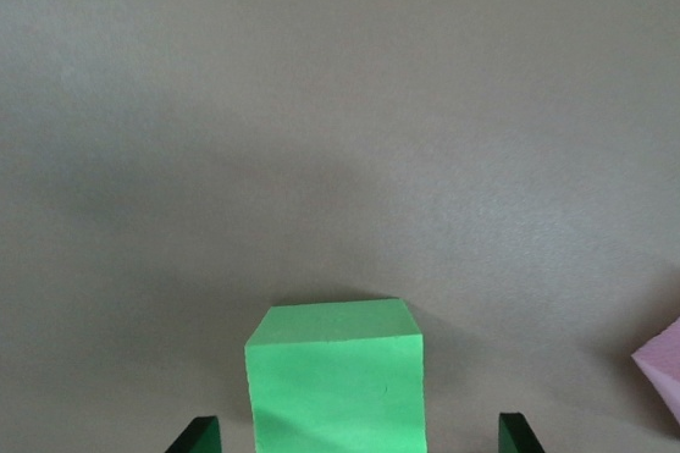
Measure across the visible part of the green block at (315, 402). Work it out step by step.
True size ≈ 5.9 cm
Edges: (253, 408), (423, 393)
Apparent size = sqrt((423 - 253)^2 + (408 - 393)^2) = 171 px
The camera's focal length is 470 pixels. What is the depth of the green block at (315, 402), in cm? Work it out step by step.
Depth = focal length * true size / apparent size = 470 * 5.9 / 171 = 16.2 cm
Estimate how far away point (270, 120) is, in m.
0.208
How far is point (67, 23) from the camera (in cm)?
19.7
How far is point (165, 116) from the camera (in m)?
0.204
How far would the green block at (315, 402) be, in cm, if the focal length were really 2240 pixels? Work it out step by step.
Depth = focal length * true size / apparent size = 2240 * 5.9 / 171 = 77.3 cm
